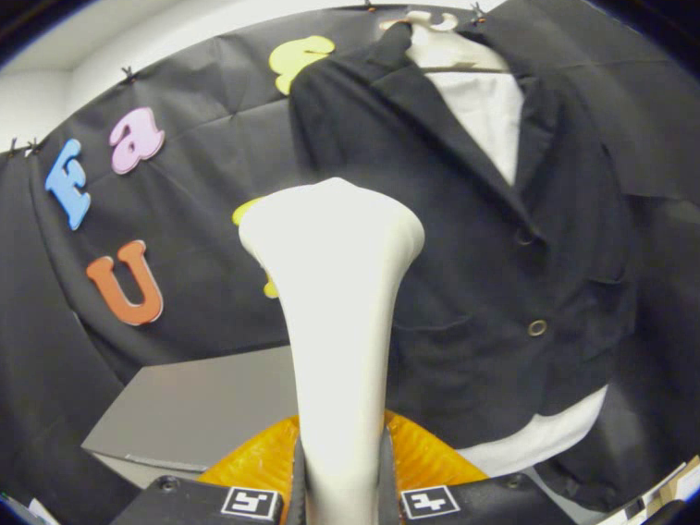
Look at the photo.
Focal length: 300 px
depth reading for the point at x=559, y=192 - 27.8 cm
depth reading for the point at x=313, y=409 - 10.4 cm
depth reading for the white shirt at x=487, y=114 - 27.3 cm
depth reading for the grey panel at x=201, y=409 - 38.3 cm
depth reading for the button at x=537, y=327 - 29.7 cm
depth reading for the black jacket at x=487, y=262 - 28.7 cm
the garment steamer at x=335, y=326 distance to camera - 11.9 cm
farther from camera (the point at x=135, y=334 vs the point at x=140, y=136) - The point at x=135, y=334
